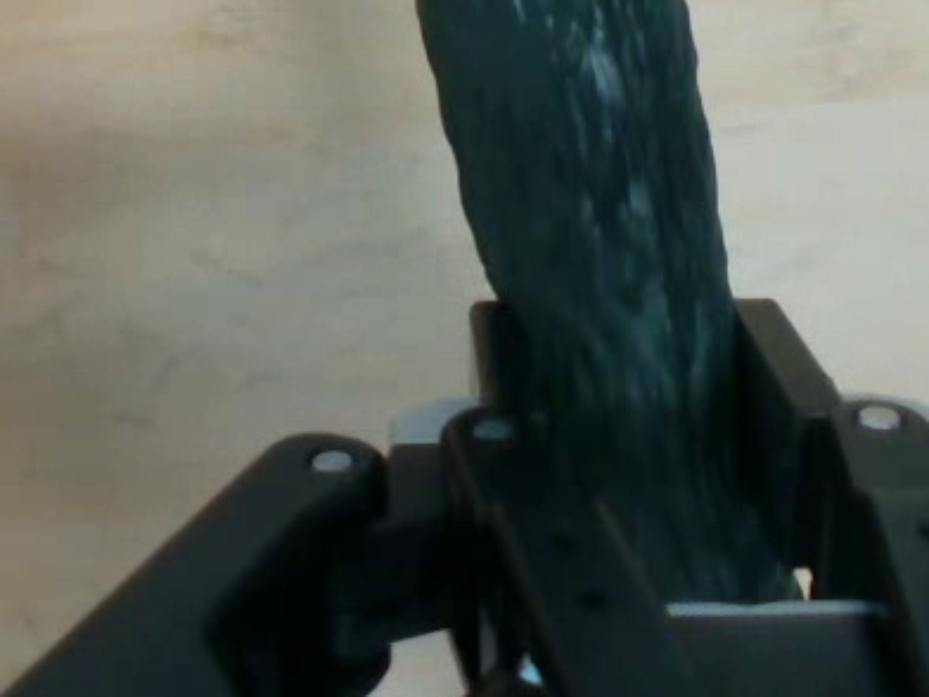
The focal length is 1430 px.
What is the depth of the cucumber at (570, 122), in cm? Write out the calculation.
Real size ≈ 3.1 cm
Endpoints: (454, 147), (700, 96)
Size in the image = √((700 − 454)² + (147 − 96)²) = 251 px
Distance = focal length × real size ÷ size in the image = 1430 × 3.1 ÷ 251 = 17.7 cm
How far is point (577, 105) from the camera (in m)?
0.171
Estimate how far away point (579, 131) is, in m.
0.171
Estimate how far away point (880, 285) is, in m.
0.298
